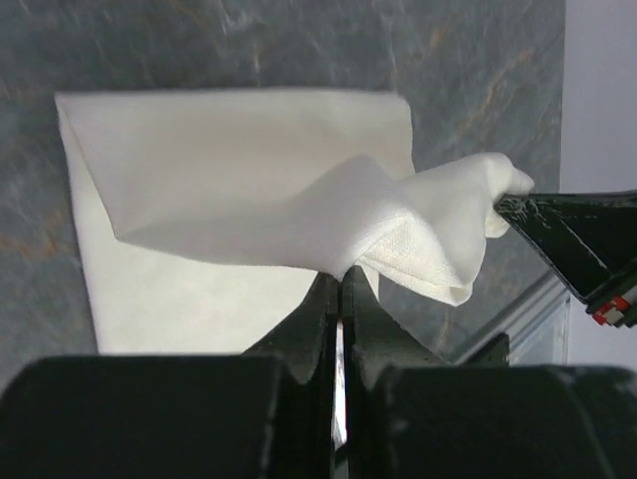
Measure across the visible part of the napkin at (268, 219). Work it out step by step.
Actual size ≈ 26.0 cm
Edge pixels: (76, 224), (497, 215)
Size in the image = √((497 − 76)² + (224 − 215)²) = 421 px
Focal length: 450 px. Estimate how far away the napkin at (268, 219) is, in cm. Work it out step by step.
Depth = focal length × actual size ÷ size in the image = 450 × 26.0 ÷ 421 = 27.8 cm
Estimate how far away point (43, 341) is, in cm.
26.1
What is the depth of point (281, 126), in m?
0.33
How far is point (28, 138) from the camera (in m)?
0.24
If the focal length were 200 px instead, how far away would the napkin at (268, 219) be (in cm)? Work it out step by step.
Depth = focal length × actual size ÷ size in the image = 200 × 26.0 ÷ 421 = 12.4 cm
